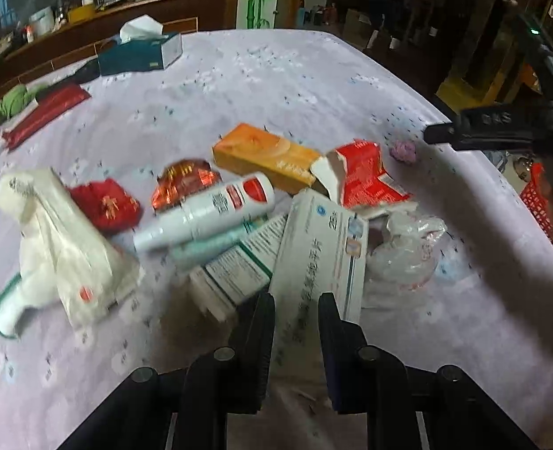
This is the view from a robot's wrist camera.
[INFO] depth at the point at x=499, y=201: 10 inches
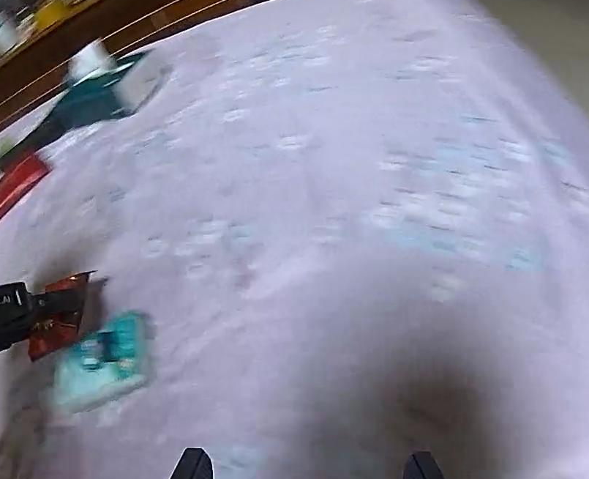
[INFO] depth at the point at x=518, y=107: 13 inches
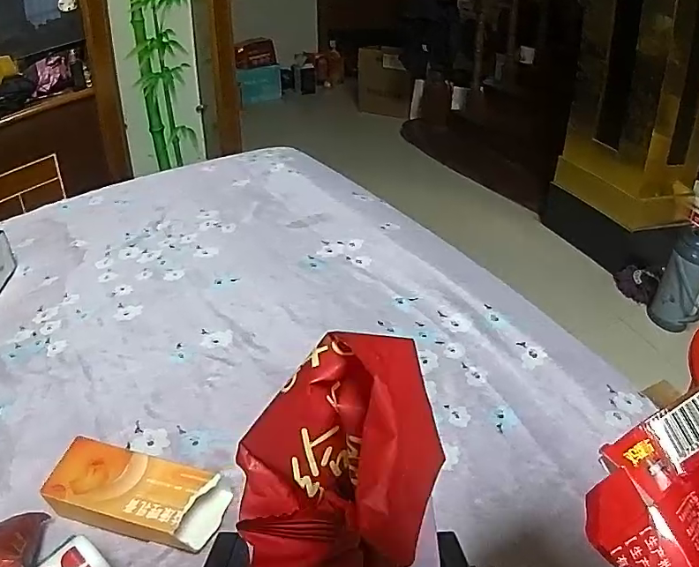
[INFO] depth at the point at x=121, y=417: 13 inches
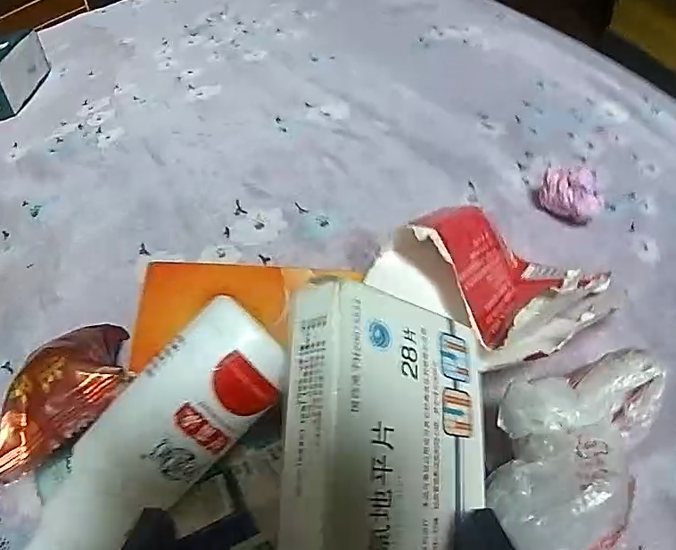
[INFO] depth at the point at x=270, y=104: 13 inches
